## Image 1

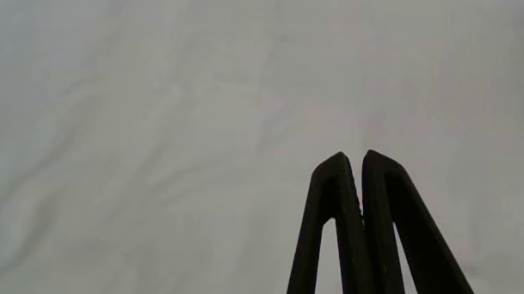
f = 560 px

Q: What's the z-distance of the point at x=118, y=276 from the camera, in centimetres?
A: 30.3 centimeters.
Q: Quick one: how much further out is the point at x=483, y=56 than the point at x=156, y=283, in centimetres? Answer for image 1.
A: 8.5 centimeters.
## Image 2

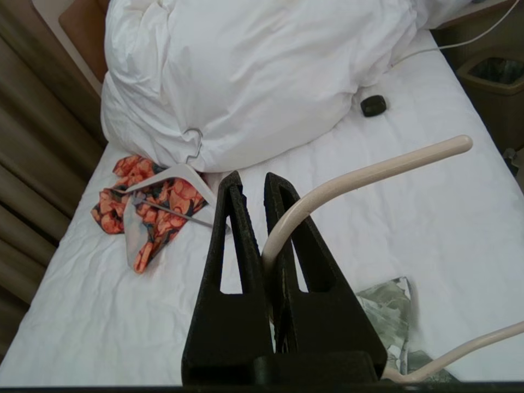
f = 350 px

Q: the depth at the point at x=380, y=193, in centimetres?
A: 73.6 centimeters.
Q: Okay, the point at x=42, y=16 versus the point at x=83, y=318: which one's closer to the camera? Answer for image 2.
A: The point at x=83, y=318.
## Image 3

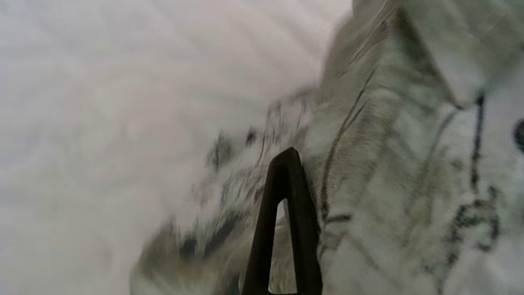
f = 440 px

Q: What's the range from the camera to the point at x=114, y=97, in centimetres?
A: 45.5 centimeters.
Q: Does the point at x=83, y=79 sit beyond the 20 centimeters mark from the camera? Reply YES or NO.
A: YES.
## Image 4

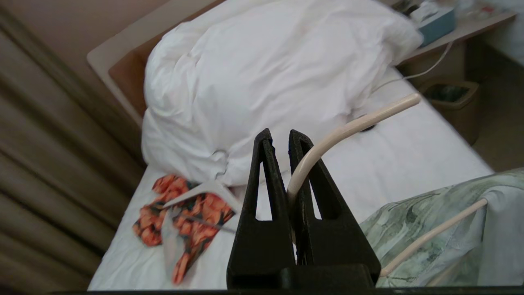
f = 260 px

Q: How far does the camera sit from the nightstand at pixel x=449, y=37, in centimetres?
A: 108.2 centimeters.
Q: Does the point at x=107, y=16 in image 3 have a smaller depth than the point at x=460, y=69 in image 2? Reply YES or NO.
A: YES.
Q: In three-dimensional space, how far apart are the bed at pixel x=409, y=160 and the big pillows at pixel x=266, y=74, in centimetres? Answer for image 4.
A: 44.8 centimeters.
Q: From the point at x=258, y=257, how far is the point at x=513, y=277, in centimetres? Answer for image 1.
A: 13.9 centimeters.
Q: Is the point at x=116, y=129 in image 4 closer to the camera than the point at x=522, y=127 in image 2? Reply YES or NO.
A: NO.
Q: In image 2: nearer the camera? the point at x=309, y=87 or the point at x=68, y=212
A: The point at x=309, y=87.
